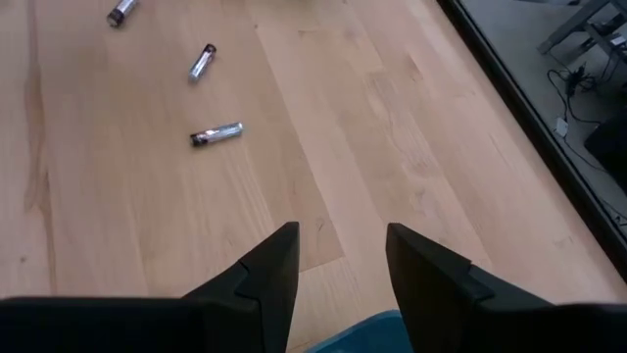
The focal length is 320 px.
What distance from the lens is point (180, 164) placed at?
246 millimetres

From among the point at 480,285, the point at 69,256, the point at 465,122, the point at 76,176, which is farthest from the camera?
the point at 465,122

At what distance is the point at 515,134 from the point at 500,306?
0.41 meters

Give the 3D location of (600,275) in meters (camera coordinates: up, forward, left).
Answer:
(-0.101, 0.330, -0.298)

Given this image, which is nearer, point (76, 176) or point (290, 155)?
point (76, 176)

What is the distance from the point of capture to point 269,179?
0.865 ft

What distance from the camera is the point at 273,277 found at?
0.07m

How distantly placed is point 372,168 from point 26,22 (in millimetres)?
318

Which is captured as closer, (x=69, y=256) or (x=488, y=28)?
(x=69, y=256)

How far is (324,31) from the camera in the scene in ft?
1.21

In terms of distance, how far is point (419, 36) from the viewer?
1.392 feet

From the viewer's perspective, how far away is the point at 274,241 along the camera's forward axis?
86mm

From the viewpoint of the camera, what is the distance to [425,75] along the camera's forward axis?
391 millimetres

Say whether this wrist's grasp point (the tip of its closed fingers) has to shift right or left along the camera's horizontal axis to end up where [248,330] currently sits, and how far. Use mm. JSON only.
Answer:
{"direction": "left", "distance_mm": 21}

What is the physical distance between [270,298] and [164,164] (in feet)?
0.70

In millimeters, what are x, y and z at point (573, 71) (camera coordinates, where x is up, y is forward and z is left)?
(852, 2478, -2032)

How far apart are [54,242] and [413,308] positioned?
0.735 ft

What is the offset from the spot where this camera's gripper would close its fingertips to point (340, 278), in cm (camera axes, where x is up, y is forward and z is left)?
(-5.8, 13.5, -0.8)

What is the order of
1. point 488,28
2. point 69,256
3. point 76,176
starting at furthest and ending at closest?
1. point 488,28
2. point 76,176
3. point 69,256

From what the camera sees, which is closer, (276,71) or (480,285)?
(480,285)

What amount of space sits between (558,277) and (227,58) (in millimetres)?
391

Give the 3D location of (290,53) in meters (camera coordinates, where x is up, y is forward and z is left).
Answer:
(0.133, 0.336, 0.027)

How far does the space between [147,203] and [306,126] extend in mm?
149

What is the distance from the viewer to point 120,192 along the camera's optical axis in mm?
224

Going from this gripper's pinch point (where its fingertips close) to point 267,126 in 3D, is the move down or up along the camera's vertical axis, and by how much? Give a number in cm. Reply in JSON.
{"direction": "up", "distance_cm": 6.6}

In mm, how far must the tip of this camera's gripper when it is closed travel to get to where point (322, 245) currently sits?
147

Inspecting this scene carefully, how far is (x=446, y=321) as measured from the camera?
0.222 feet
